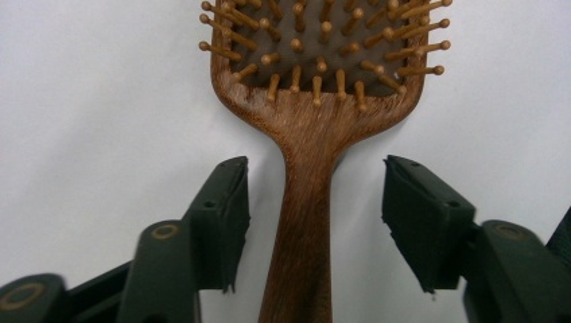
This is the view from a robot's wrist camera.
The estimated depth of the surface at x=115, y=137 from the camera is 123 mm.
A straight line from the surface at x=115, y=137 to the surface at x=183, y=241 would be 85 mm long.
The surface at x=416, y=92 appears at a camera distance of 108 mm.
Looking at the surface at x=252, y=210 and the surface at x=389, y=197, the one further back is the surface at x=252, y=210.
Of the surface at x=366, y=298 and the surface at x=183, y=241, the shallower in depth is the surface at x=183, y=241.
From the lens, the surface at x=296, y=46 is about 95 mm away.
